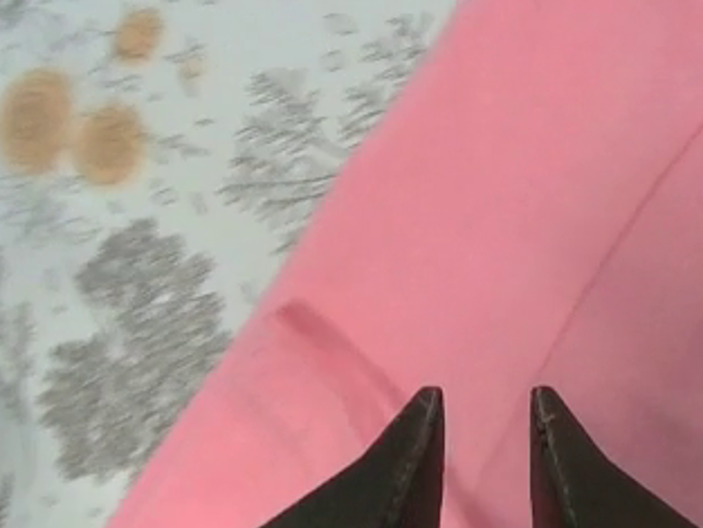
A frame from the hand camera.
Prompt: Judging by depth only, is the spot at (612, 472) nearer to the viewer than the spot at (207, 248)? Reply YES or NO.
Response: YES

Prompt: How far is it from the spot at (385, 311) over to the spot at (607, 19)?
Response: They're about 9.8 cm apart.

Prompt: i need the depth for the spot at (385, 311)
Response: The depth is 24.6 cm.

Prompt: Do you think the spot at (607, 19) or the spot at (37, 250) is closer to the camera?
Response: The spot at (607, 19), it seems.

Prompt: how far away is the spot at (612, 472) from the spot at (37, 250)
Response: About 27.3 cm, straight-line.

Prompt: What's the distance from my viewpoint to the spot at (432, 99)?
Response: I'd estimate 24.4 cm.

